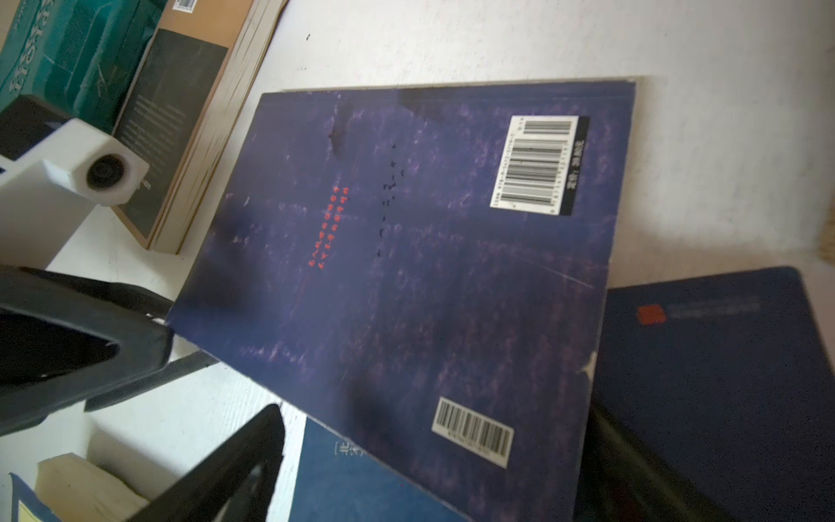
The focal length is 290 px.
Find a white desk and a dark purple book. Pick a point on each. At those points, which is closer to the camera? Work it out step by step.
White desk: pixel (451, 40), depth ~ 15.3 cm
Dark purple book: pixel (407, 270), depth ~ 12.0 cm
Compare the depths: 12.0 < 15.3
Answer: dark purple book
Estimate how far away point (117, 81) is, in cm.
26.6
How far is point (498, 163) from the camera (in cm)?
11.8
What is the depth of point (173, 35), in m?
0.25
